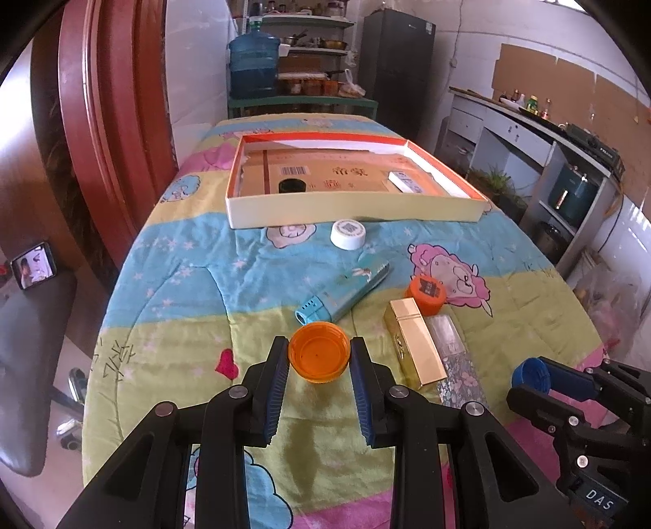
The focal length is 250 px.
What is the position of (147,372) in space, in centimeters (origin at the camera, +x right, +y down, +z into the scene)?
(-10.8, 5.8, 12.1)

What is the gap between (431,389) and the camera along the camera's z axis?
0.411ft

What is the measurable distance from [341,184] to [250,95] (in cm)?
116.0

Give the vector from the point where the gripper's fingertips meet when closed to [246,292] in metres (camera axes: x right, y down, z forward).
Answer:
(-0.052, -0.025, 0.041)

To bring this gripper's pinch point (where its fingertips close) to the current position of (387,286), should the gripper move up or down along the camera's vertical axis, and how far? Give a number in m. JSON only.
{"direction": "up", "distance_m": 0.029}

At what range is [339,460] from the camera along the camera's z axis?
0.103 metres

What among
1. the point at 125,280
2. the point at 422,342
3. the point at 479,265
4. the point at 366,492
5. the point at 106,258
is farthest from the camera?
the point at 106,258

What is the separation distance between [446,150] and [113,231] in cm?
194.5

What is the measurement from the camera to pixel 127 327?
0.459 feet

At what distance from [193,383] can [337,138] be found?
41.0cm

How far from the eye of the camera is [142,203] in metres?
0.286

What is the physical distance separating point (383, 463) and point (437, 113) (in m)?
2.764

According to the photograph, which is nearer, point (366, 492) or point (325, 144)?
point (366, 492)

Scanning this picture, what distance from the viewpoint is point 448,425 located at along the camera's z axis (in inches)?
2.53

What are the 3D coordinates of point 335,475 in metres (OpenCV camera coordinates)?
(0.007, 0.098, 0.097)

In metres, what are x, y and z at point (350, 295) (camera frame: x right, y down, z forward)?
(0.020, 0.011, 0.166)

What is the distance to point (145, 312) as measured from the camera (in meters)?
0.151

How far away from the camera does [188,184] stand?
0.939 feet

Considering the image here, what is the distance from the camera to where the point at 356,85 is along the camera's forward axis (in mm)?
1098

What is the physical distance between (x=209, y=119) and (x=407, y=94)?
2.170 metres

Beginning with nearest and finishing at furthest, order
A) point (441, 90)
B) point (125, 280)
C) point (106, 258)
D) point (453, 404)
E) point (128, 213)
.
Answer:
1. point (453, 404)
2. point (125, 280)
3. point (128, 213)
4. point (106, 258)
5. point (441, 90)

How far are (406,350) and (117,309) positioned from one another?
0.211 meters

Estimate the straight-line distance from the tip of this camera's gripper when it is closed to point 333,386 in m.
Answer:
0.027

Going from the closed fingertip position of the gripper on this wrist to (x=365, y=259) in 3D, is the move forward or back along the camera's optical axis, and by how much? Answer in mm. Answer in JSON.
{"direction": "forward", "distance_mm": 64}

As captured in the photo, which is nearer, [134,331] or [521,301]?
[134,331]

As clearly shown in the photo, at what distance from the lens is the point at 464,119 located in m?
1.192
